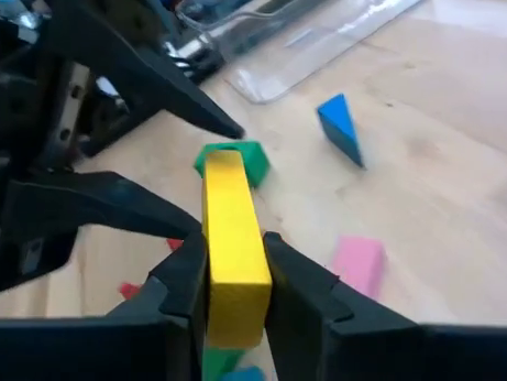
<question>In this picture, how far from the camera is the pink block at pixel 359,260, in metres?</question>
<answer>0.209</answer>
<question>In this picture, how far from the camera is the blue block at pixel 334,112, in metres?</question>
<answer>0.282</answer>
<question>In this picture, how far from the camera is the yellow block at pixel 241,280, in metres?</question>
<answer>0.083</answer>
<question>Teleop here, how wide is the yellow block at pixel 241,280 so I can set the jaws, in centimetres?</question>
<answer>1.4</answer>
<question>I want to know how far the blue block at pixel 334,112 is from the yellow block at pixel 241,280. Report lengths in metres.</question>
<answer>0.235</answer>
